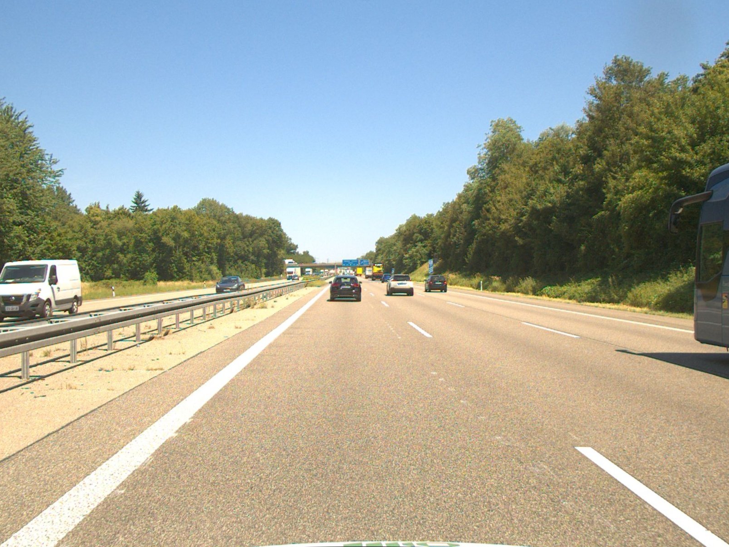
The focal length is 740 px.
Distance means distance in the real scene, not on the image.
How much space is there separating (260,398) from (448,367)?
4325mm

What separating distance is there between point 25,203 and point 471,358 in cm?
5810

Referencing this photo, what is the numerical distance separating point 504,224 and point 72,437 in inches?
2695

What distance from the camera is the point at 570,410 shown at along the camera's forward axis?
867cm

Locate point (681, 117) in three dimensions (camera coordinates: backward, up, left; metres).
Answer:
(-38.76, 7.83, -16.70)

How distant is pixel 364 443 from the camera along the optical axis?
6932 mm

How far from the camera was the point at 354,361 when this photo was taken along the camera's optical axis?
13.3m

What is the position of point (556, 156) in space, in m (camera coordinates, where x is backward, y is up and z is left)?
(-69.28, 10.48, -18.03)

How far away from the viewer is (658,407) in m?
8.97

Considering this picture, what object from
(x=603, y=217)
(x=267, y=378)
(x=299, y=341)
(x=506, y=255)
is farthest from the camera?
(x=506, y=255)

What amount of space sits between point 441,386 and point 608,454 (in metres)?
4.12

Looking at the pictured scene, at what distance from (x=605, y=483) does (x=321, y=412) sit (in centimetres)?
375

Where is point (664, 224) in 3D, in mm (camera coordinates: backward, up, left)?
(-38575, 2413, -15746)

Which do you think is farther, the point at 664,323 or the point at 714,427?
the point at 664,323

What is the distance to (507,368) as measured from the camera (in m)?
12.5

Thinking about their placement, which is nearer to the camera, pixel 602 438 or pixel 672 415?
pixel 602 438

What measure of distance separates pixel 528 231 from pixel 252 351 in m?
58.6

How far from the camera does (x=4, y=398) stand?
30.8 feet

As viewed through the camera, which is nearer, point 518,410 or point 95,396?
point 518,410

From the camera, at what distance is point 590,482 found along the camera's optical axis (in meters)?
5.67

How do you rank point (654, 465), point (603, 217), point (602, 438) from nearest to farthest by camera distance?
point (654, 465)
point (602, 438)
point (603, 217)

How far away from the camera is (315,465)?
20.0 feet

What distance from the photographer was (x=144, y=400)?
9087 millimetres
